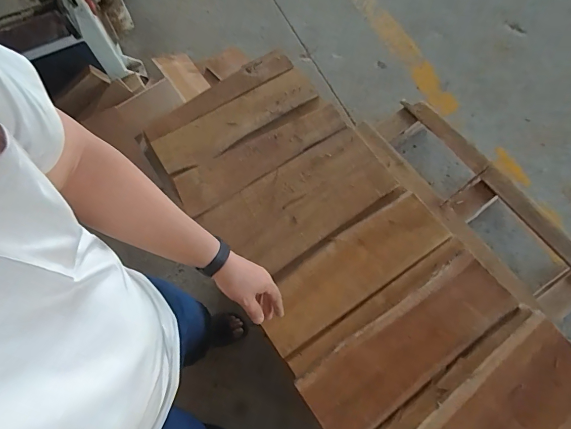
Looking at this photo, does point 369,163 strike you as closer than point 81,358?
No

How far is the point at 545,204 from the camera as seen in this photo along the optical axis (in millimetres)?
1465

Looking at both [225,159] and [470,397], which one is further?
[225,159]

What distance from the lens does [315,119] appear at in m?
1.059

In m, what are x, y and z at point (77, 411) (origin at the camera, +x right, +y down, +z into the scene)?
(-0.159, 0.150, 0.282)

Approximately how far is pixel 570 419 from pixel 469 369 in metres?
0.211

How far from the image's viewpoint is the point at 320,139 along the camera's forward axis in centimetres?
103.4

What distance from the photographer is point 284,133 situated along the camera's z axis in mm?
1050

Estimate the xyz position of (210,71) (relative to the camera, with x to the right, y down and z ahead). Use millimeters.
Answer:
(-381, -728, 1879)

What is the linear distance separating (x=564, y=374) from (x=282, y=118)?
0.892 meters

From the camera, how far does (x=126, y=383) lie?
333 mm

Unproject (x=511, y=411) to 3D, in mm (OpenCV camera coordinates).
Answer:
(452, 393, 740)

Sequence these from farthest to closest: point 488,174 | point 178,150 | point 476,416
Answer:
point 488,174 → point 178,150 → point 476,416

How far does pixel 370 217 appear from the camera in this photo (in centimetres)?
93.1

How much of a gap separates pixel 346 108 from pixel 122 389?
63.93 inches

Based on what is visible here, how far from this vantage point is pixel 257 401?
48.93 inches

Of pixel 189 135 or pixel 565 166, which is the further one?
pixel 565 166

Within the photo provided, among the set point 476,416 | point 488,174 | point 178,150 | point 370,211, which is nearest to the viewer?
point 476,416

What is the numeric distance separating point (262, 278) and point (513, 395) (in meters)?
0.591

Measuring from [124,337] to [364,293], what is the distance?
60.8 centimetres

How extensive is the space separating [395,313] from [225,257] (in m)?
0.470

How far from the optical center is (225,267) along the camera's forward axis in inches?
21.32

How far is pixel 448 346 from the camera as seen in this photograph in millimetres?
786
